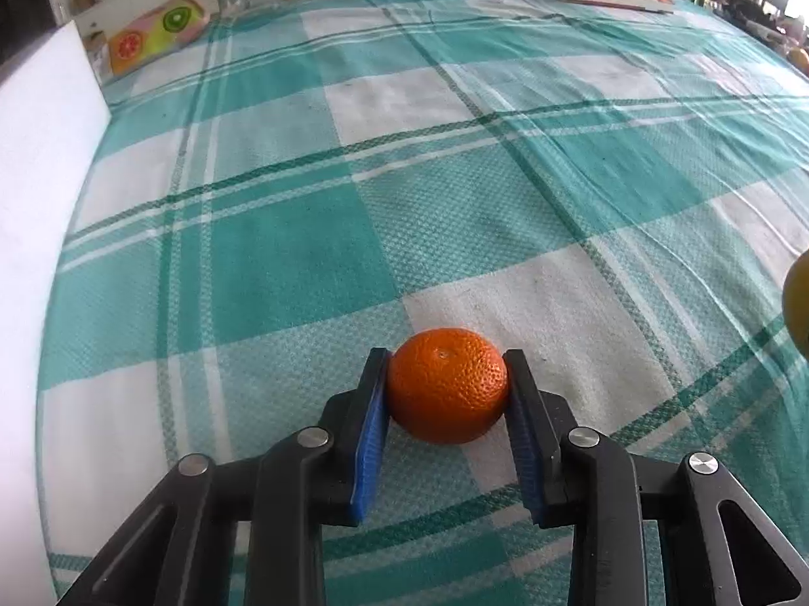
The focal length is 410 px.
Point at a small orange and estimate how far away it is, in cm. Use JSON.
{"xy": [447, 377], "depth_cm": 10.0}
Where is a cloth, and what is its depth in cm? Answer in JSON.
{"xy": [604, 190], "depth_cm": 19.1}
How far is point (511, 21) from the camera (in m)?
0.344
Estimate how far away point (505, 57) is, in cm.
28.3
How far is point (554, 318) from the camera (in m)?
0.145
